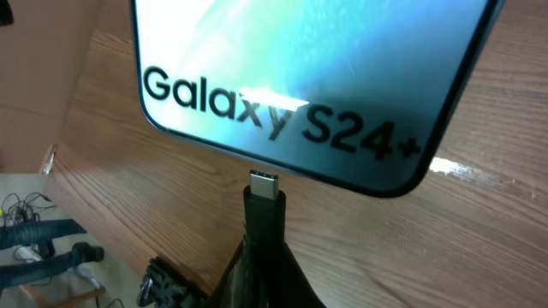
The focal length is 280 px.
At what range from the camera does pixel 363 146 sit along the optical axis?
62 mm

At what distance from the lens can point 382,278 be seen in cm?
36.8

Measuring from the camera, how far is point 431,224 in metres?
0.349

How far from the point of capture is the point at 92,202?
0.617 metres

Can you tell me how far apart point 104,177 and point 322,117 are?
665 millimetres

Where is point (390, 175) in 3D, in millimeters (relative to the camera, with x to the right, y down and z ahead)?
(27, 5, 62)

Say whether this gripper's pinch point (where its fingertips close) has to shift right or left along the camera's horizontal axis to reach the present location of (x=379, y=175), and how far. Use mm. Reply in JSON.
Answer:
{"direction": "right", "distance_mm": 25}

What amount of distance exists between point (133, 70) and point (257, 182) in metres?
0.614

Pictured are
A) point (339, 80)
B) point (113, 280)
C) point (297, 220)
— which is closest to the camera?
point (339, 80)

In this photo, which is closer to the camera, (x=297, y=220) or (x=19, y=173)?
(x=297, y=220)

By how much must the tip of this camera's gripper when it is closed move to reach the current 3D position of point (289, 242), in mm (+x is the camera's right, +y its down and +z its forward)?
(28, 102, 329)

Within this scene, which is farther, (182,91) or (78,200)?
(78,200)

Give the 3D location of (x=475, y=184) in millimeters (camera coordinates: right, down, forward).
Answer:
(247, 38, 333)

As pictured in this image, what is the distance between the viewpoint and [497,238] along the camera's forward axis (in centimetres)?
32.1

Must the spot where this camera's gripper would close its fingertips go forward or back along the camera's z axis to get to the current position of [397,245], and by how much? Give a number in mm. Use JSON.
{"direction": "forward", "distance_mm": 269}

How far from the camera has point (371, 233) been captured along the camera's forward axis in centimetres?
37.8

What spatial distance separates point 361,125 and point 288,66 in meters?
0.021

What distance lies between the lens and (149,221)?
544 millimetres

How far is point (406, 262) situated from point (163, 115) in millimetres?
379

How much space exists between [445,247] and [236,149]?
370 mm

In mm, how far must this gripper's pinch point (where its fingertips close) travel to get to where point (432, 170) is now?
331

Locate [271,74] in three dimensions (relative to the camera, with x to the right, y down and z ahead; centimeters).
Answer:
(0.0, -1.8, 6.3)

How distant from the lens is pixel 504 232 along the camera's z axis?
1.046 feet

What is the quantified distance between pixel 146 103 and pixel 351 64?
0.056m

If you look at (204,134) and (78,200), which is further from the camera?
(78,200)

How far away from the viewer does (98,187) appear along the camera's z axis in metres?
0.610

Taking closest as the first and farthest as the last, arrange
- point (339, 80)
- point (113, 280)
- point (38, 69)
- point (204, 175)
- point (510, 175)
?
1. point (339, 80)
2. point (510, 175)
3. point (204, 175)
4. point (38, 69)
5. point (113, 280)
